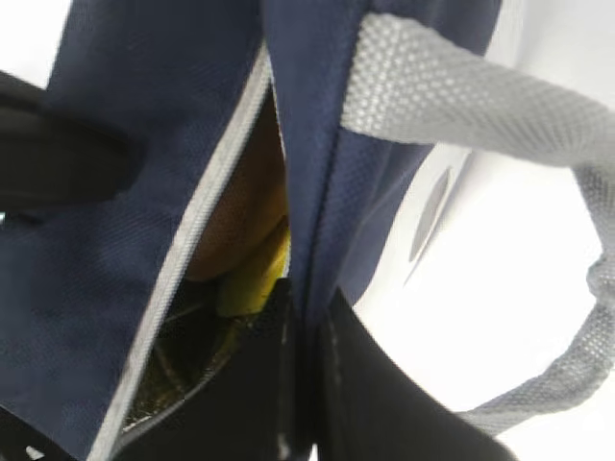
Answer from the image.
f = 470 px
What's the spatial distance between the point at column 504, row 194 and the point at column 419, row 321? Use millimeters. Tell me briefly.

Looks like 104 mm.

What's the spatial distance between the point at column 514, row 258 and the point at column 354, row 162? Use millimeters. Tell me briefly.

Looks like 252 mm.

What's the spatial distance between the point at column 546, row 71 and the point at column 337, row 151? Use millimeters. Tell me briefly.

Looks like 258 mm.

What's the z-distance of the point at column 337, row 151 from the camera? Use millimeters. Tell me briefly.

Estimated at 89 mm.

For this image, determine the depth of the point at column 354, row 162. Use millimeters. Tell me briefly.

That's 90 mm.

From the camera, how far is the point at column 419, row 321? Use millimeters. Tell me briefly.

The depth is 333 mm.

